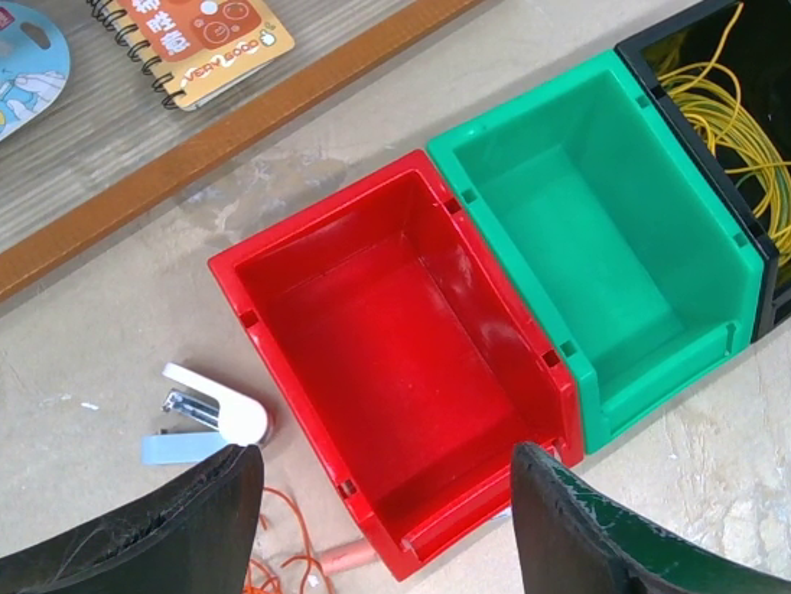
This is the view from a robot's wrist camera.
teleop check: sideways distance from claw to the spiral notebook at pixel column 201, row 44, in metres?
0.117 m left
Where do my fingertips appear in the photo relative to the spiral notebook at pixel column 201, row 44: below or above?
below
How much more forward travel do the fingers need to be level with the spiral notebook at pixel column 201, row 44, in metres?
~0.293 m
